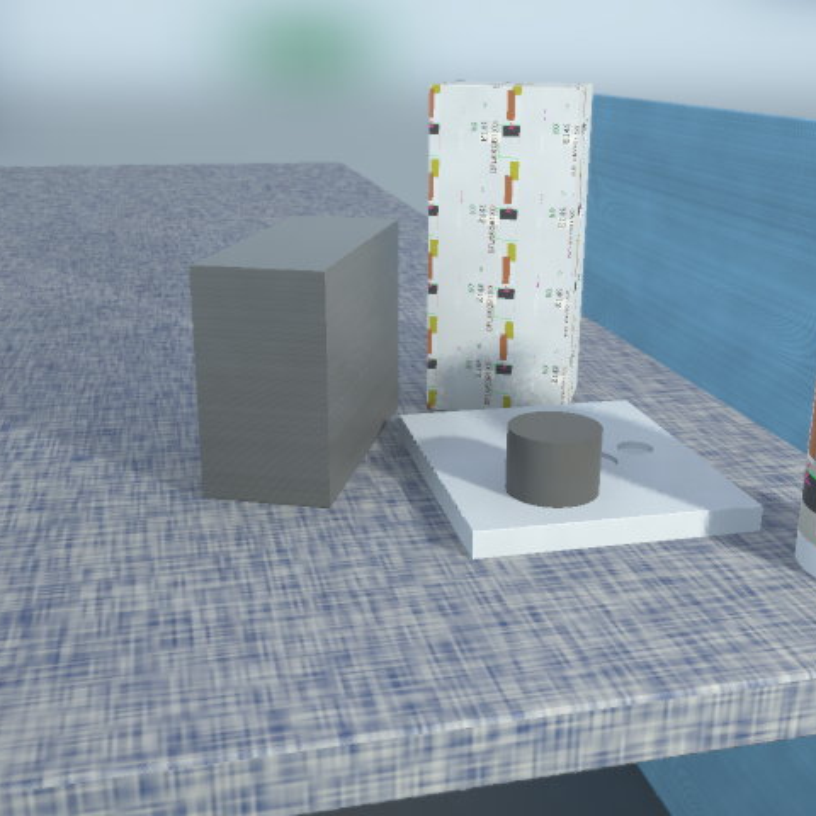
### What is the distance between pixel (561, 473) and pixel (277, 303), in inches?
6.4

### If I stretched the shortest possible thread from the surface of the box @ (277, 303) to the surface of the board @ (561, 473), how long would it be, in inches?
0.5

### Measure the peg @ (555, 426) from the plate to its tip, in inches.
1.4

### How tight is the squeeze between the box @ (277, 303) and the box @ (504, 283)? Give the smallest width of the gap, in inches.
0.8

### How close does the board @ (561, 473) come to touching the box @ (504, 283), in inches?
0.2

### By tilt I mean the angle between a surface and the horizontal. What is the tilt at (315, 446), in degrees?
90

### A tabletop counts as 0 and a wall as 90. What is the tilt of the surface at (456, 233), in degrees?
90

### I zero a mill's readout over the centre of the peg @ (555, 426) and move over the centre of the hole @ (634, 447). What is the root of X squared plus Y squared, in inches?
3.2

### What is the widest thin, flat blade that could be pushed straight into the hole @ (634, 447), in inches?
0.8

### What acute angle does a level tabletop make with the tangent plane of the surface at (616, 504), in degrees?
0

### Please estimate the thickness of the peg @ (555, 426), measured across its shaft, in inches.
1.9

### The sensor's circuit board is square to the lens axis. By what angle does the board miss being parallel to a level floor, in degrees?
72

